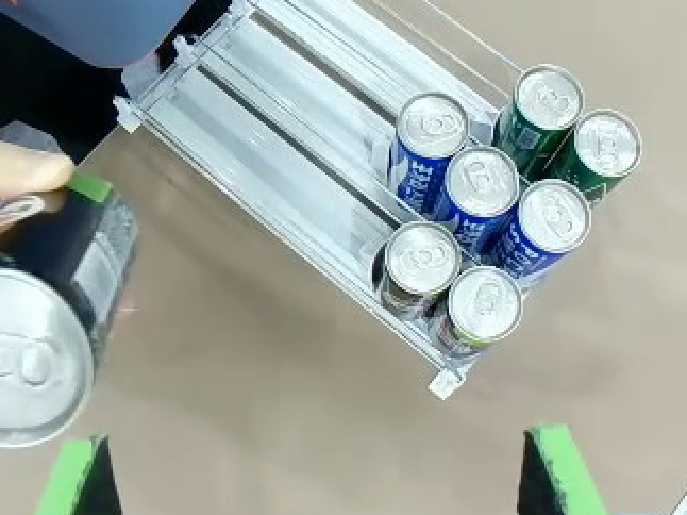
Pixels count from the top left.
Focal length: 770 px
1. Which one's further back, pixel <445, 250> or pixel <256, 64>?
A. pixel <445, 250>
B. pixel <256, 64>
B
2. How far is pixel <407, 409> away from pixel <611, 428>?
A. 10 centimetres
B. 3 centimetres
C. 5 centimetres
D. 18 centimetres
D
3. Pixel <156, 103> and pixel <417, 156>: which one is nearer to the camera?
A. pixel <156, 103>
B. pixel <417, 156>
B
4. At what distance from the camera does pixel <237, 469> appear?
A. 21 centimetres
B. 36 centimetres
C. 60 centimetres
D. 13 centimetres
C
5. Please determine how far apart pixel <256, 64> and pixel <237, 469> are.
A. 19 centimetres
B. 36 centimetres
B
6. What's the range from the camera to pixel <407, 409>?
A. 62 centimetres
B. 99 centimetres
A
